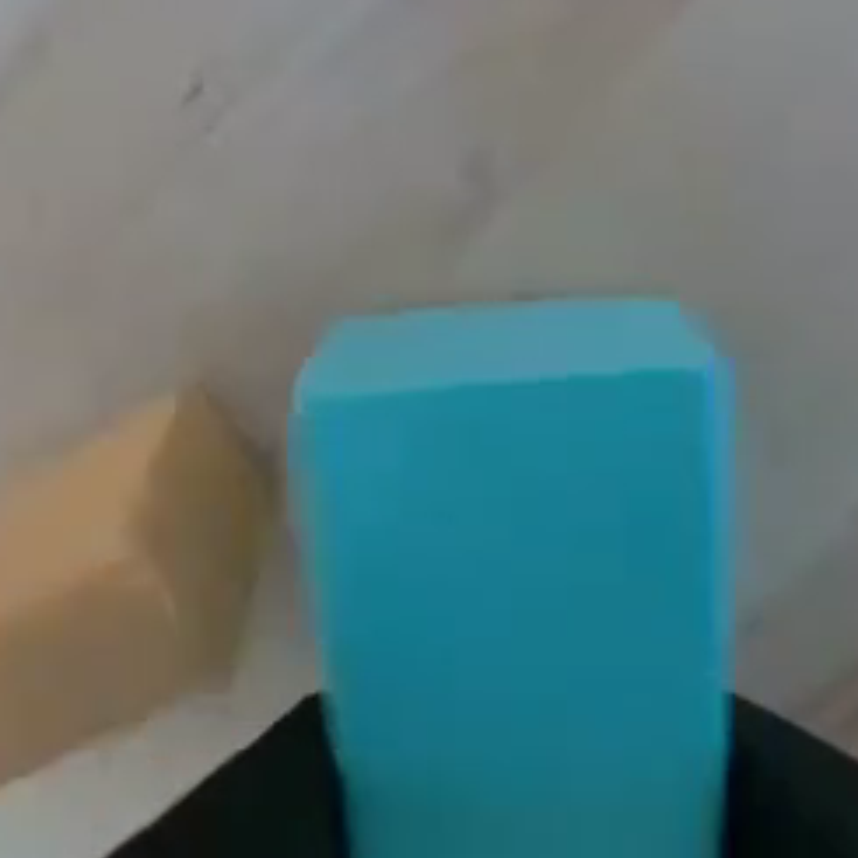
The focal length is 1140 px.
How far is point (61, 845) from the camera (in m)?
0.133
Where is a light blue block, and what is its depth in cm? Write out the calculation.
Position in the image: (513, 439)
Edge pixels: (327, 684), (726, 684)
Size in the image = 726 − 327 = 399 px
Physical size ≈ 3.0 cm
Distance = focal length × physical size / size in the image = 1140 × 3.0 / 399 = 8.6 cm
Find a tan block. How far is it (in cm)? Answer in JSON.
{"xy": [43, 621], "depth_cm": 8.9}
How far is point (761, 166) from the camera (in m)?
0.097
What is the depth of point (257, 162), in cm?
10.2
